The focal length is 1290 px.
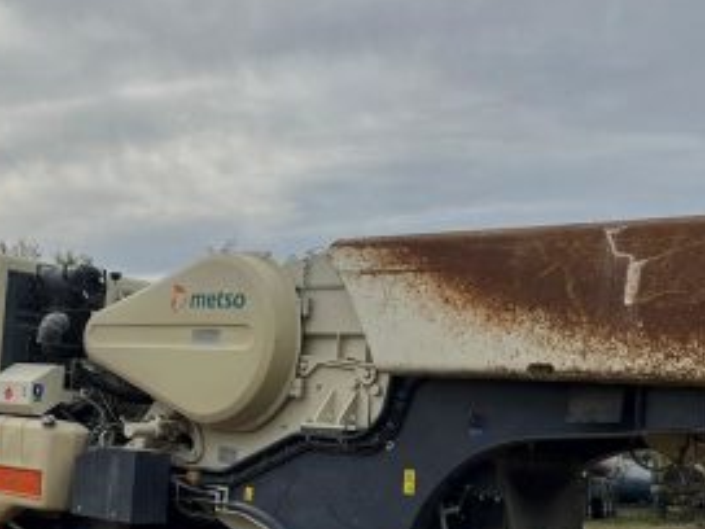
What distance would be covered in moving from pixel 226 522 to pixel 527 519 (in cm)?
196

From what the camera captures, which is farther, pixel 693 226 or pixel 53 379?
pixel 53 379

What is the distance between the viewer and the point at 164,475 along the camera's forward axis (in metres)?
8.41

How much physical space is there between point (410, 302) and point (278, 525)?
1728mm

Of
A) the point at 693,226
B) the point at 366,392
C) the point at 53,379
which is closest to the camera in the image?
the point at 693,226

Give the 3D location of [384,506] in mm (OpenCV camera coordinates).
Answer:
(187, 1401, 7419)

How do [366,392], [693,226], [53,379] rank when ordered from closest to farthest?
[693,226], [366,392], [53,379]

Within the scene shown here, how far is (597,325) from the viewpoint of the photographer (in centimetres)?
652

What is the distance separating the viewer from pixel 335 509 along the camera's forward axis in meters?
7.63

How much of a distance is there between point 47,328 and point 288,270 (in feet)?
7.22

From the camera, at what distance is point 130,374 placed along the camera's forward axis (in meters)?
8.64

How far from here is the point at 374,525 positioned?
7.44 m

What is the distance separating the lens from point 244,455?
8164 mm

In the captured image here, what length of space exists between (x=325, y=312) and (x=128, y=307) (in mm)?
1612

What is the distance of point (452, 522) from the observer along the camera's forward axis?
25.5 feet

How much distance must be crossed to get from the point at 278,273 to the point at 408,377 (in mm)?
1168

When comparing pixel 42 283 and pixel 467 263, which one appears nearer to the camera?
pixel 467 263

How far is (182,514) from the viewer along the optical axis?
28.3 feet

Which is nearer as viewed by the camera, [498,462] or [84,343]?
[498,462]

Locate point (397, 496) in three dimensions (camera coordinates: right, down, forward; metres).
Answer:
(0.26, 1.33, 7.37)

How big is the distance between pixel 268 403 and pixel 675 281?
9.01 ft

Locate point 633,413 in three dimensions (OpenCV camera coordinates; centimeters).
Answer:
(143, 76, 664)

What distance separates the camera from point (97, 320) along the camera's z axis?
8.88 meters
